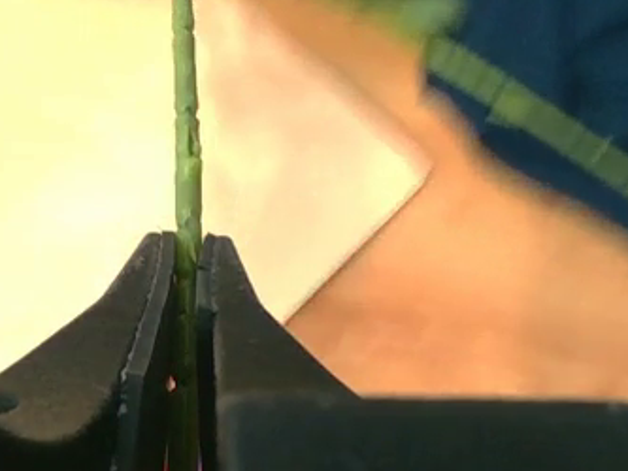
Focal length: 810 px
Next, the distance between the surface at (476, 149) and the surface at (76, 123). Use centimetres.
19cm
What's the camera depth reading for the surface at (76, 123)? Use centimetres.
40cm
More than 80cm between the camera and the surface at (476, 149)?
No
Depth reading at the surface at (561, 406)? Use centimetres.
4cm
